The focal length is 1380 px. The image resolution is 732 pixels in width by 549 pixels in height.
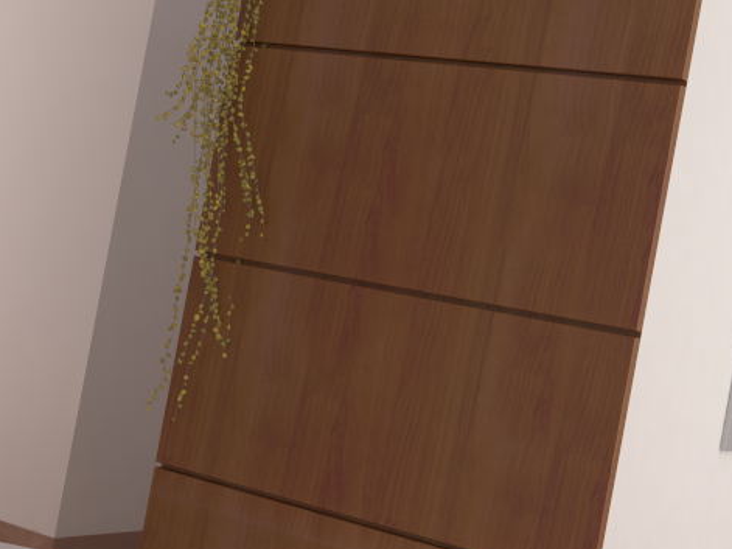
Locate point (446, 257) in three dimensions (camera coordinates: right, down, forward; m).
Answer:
(0.14, -0.03, 2.32)

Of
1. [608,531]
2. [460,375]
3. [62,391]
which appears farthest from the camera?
[62,391]

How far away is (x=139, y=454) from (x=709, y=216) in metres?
3.47

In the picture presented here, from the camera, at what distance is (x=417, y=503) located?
2297 millimetres

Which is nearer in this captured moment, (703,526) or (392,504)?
(392,504)

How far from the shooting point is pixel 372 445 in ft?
7.73

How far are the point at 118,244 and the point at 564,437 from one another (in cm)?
320

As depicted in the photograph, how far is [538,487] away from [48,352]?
3.32 meters

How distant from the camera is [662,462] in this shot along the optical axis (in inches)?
90.5

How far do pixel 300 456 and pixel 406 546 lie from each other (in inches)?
10.3

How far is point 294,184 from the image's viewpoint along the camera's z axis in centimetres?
250

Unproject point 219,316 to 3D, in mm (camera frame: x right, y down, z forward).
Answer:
(-266, 77, 2563)

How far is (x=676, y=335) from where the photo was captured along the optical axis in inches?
89.1

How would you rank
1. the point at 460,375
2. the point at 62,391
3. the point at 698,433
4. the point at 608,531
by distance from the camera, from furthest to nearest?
the point at 62,391, the point at 698,433, the point at 460,375, the point at 608,531

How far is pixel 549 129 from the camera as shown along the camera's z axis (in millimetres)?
2236

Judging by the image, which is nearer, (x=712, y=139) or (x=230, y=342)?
(x=712, y=139)

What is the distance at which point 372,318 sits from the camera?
7.82 feet

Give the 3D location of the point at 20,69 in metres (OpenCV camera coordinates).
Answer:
(-1.31, -0.78, 5.41)

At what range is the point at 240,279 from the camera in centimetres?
255

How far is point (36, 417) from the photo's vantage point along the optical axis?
517 centimetres

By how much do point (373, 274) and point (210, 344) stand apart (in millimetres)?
369

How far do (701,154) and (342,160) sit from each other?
0.63 meters

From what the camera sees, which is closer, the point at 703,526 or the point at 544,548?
the point at 544,548
